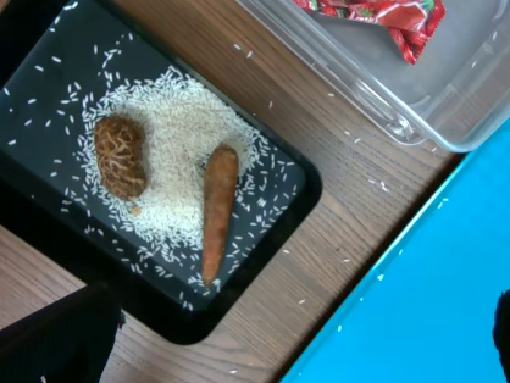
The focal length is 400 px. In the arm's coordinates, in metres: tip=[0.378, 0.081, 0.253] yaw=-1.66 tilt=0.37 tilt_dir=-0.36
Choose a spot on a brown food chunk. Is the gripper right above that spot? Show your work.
Brown food chunk: pixel (117, 132)
Spot straight below the gripper: (276, 174)
Gap right in the image ~ -0.125 m
Gap up in the image ~ 0.037 m
Image right, in the arm's axes = (cos(yaw), sin(yaw)) = (cos(-1.66), sin(-1.66)) = (-0.089, -0.996)
Image up, in the arm's axes = (-sin(yaw), cos(yaw)) = (0.996, -0.089)
Move = gap right * image right + gap up * image up = -0.125 * (-0.089, -0.996) + 0.037 * (0.996, -0.089) = (0.048, 0.121) m
New position = tip + move = (0.378, 0.081) + (0.048, 0.121) = (0.426, 0.202) m
Length of the move = sqrt(0.048**2 + 0.121**2) = 0.130 m
Lined up (within 0.02 m)? 0.130 >= 0.02, so no
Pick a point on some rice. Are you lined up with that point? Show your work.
Rice: pixel (188, 121)
Spot straight below the gripper: (276, 174)
Gap right in the image ~ -0.073 m
Gap up in the image ~ 0.047 m
Image right, in the arm's axes = (cos(yaw), sin(yaw)) = (cos(-1.66), sin(-1.66)) = (-0.089, -0.996)
Image up, in the arm's axes = (-sin(yaw), cos(yaw)) = (0.996, -0.089)
Move = gap right * image right + gap up * image up = -0.073 * (-0.089, -0.996) + 0.047 * (0.996, -0.089) = (0.053, 0.069) m
New position = tip + move = (0.378, 0.081) + (0.053, 0.069) = (0.431, 0.150) m
Length of the move = sqrt(0.053**2 + 0.069**2) = 0.087 m
Lined up (within 0.02 m)? 0.087 >= 0.02, so no
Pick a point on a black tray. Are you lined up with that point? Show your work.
Black tray: pixel (57, 18)
Spot straight below the gripper: (276, 174)
Gap right in the image ~ -0.176 m
Gap up in the image ~ 0.128 m
Image right, in the arm's axes = (cos(yaw), sin(yaw)) = (cos(-1.66), sin(-1.66)) = (-0.089, -0.996)
Image up, in the arm's axes = (-sin(yaw), cos(yaw)) = (0.996, -0.089)
Move = gap right * image right + gap up * image up = -0.176 * (-0.089, -0.996) + 0.128 * (0.996, -0.089) = (0.143, 0.164) m
New position = tip + move = (0.378, 0.081) + (0.143, 0.164) = (0.521, 0.245) m
Length of the move = sqrt(0.143**2 + 0.164**2) = 0.218 m
Lined up (within 0.02 m)? 0.218 >= 0.02, so no
